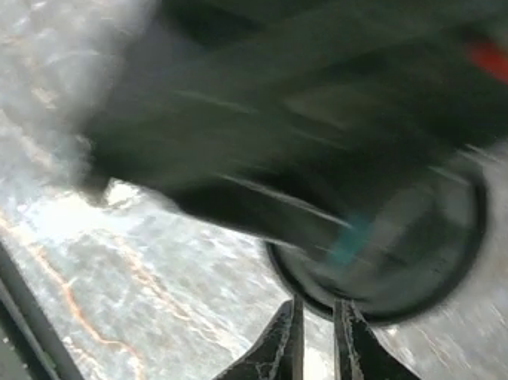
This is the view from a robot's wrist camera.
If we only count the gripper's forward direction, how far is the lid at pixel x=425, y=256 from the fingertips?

1.7 inches forward.

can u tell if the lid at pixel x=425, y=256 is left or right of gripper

Right.

